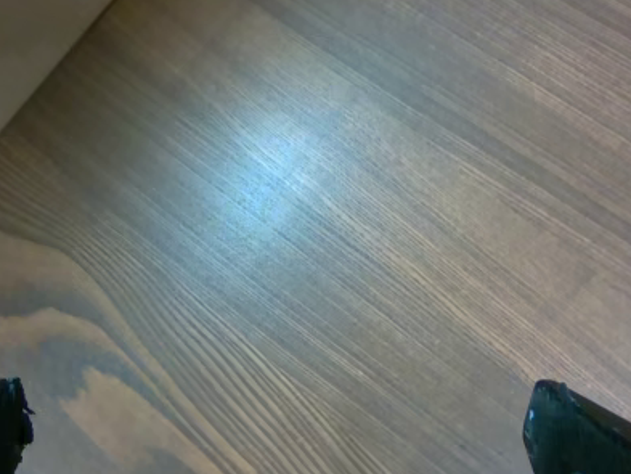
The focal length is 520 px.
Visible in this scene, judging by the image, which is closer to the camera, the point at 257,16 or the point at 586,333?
the point at 586,333

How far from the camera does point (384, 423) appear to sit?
1.378ft

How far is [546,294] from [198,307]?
0.28 metres

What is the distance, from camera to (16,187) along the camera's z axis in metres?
0.46

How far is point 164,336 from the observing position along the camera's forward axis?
1.440ft

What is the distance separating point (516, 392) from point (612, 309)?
98mm

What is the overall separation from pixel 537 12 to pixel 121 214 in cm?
39.8

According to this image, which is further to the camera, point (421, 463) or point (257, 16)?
point (257, 16)

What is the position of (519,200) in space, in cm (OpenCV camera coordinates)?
(16.3, -3.0, 43.0)

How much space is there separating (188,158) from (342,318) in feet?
0.63

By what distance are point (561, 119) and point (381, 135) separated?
14.5cm

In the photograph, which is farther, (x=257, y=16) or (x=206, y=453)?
(x=257, y=16)

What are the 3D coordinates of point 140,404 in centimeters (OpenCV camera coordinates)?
(-14.9, 14.1, 43.5)

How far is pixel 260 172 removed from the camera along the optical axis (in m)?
0.45

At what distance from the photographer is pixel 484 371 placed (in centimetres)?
41.9

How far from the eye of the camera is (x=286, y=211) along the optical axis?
0.44 m

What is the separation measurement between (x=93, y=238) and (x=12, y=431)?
15.37 inches

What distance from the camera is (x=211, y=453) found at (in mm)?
427

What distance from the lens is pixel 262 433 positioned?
42.6 centimetres

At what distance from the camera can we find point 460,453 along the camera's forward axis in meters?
0.41

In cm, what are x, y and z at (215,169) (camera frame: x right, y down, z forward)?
(-8.8, -5.9, 45.0)
